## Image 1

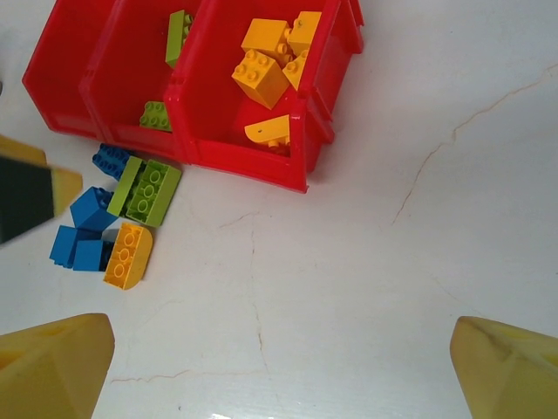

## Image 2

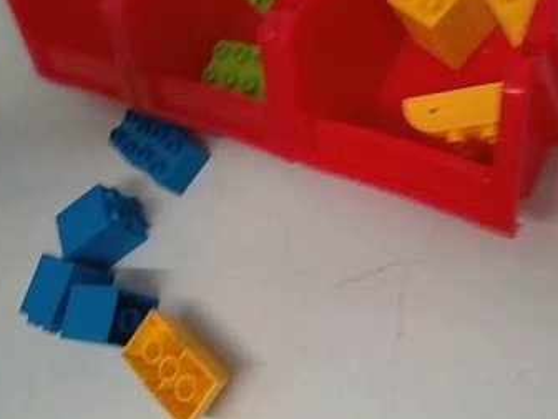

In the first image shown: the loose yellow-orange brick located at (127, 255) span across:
3.8 centimetres.
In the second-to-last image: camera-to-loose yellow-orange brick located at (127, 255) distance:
34.4 centimetres.
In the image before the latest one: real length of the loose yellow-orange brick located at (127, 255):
6.5 centimetres.
